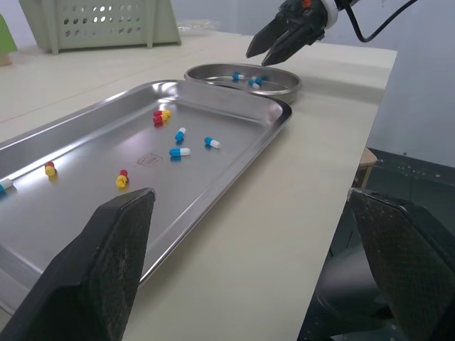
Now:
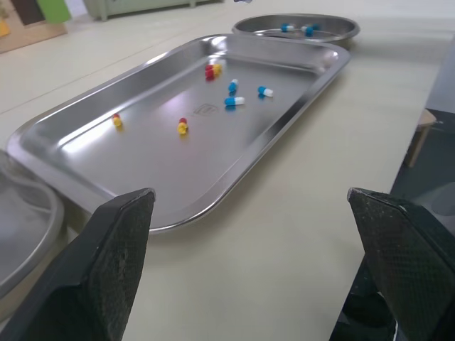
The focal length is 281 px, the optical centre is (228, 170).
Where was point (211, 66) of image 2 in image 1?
[160, 112]
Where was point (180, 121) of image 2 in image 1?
[120, 173]
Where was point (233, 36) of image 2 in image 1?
[184, 83]
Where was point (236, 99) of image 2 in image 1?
[182, 149]
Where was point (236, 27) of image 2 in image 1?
[188, 73]
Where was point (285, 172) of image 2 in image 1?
[226, 233]
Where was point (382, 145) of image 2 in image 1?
[322, 204]
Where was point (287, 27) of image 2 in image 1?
[238, 75]
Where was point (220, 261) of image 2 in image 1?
out of view
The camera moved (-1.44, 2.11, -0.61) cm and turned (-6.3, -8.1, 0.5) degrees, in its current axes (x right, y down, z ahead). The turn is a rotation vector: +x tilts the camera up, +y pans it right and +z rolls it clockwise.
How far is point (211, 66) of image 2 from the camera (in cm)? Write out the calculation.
In image 1: (160, 112)
Lens distortion: small
With the camera's turn undone = (160, 112) rotated by (6.3, 8.1, -0.5) degrees = (199, 81)
Parallax in y = 81 - 66 = 15 px
Pixels from centre = 81 - 170 = -89 px
Depth = (focal length × move down - pixels from centre × move ahead) / parallax = (281 × 2.11 - (-89) × (-0.61)) / 15 = (592.91 - 54.29) / 15 = 538.62 / 15 = 35.9 cm
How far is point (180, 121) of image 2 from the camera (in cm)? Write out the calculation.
In image 1: (120, 173)
Lens distortion: small
With the camera's turn undone = (120, 173) rotated by (6.3, 8.1, -0.5) degrees = (163, 143)
Parallax in y = 143 - 121 = 22 px
Pixels from centre = 143 - 170 = -27 px
Depth = (focal length × move down - pixels from centre × move ahead) / parallax = (281 × 2.11 - (-27) × (-0.61)) / 22 = (592.91 - 16.47) / 22 = 576.44 / 22 = 26.2 cm
